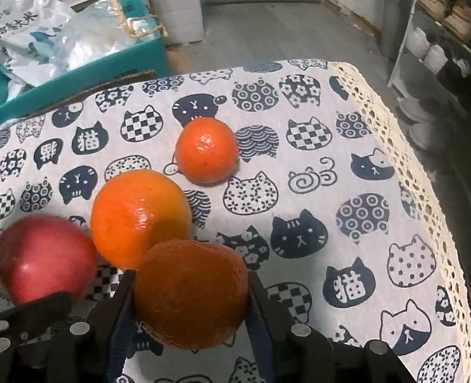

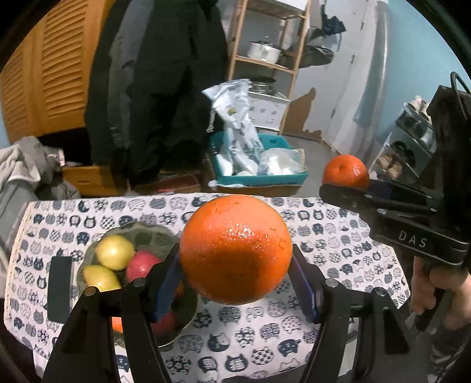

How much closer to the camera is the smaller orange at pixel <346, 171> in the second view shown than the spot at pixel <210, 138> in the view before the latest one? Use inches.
1.9 inches
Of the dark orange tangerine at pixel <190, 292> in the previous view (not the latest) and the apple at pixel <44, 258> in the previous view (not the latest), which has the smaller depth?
the dark orange tangerine
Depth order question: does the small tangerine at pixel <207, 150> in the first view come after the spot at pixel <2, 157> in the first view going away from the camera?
nope
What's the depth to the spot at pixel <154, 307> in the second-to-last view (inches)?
3.4 inches
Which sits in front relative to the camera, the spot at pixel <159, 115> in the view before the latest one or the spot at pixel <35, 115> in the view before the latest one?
the spot at pixel <159, 115> in the view before the latest one
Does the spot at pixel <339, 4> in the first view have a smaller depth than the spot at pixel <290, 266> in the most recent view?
nope
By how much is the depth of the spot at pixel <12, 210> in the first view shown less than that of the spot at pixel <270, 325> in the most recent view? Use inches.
2.3 inches
